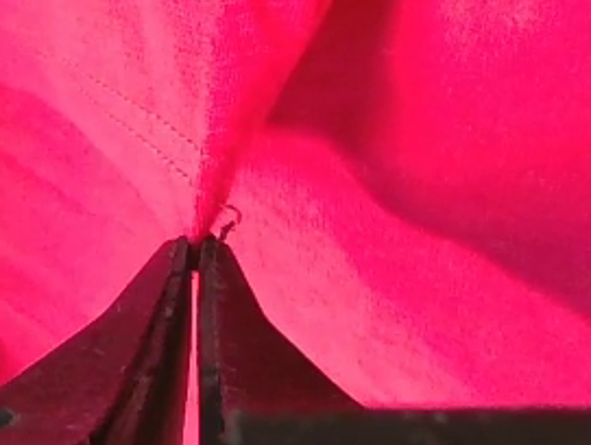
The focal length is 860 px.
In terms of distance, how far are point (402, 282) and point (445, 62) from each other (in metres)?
0.05

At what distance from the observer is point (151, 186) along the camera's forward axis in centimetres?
20.6

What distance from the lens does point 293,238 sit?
0.605 feet

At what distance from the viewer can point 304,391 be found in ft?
0.28

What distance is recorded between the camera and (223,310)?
108 mm

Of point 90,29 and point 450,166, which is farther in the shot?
point 90,29

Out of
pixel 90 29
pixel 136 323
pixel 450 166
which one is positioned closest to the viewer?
pixel 136 323

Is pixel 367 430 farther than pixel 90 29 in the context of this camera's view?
No

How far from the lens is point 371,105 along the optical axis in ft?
0.48

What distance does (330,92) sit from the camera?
0.500 feet

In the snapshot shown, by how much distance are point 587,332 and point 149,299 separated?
0.246 ft

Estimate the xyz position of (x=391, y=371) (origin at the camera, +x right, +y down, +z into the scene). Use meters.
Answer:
(0.020, 0.031, 0.188)

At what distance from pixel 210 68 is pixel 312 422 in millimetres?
130

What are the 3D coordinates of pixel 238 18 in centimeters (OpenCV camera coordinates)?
(-1.0, -3.5, 14.7)

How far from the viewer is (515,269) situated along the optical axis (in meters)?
0.15

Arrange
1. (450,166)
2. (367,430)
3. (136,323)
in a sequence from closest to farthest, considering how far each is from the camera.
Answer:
(367,430) < (136,323) < (450,166)

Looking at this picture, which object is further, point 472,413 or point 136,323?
point 136,323

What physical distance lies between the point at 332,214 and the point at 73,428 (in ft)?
0.34

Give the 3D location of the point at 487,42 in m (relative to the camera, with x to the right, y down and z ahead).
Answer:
(0.028, -0.026, 0.126)

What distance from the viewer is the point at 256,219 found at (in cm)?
18.9

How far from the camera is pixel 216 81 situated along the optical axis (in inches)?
6.22

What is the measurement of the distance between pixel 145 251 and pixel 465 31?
5.06 inches

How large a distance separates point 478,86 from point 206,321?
5.6 centimetres
